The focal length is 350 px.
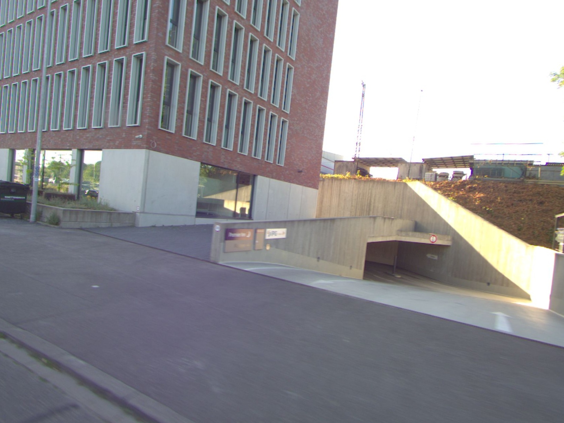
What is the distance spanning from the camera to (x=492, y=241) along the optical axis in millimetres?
22629

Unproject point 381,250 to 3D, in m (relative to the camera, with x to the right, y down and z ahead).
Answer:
(9.33, 3.60, 33.35)

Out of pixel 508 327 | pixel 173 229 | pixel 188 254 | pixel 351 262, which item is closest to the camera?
pixel 508 327

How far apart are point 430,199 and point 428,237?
15.1 ft

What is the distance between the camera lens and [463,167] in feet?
145

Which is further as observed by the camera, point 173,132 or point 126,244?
point 173,132

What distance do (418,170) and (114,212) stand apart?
3546 centimetres

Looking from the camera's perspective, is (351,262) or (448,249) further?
(448,249)

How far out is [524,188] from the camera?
103 feet

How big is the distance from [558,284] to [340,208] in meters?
23.7

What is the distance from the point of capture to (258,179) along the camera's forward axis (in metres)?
21.2

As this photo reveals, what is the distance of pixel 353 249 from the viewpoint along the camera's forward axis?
1754cm

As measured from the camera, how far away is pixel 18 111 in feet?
67.6

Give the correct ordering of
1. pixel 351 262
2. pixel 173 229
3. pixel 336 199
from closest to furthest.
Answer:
pixel 173 229 → pixel 351 262 → pixel 336 199

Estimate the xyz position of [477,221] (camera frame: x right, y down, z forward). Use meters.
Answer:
(13.05, 0.65, 24.03)

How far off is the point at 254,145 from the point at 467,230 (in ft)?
52.1

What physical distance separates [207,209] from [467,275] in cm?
1805

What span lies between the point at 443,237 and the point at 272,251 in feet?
62.7

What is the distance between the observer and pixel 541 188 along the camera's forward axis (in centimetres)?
3087

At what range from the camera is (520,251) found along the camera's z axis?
20749 mm

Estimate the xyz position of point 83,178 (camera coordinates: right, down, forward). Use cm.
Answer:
(-1016, -160, 1735)

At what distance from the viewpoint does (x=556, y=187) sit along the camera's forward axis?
30.8 m

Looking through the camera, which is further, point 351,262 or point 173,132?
point 351,262
